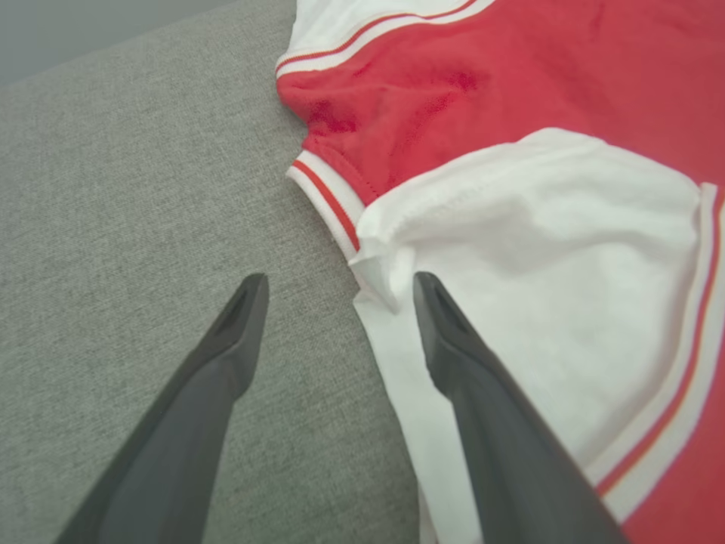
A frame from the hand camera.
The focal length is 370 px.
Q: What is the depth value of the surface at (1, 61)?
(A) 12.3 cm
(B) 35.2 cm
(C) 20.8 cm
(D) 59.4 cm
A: (B) 35.2 cm
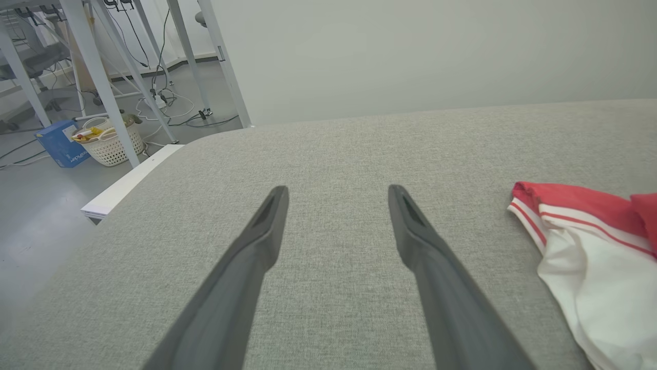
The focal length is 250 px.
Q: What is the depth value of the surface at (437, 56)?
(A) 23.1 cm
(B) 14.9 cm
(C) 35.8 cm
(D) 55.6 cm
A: (D) 55.6 cm
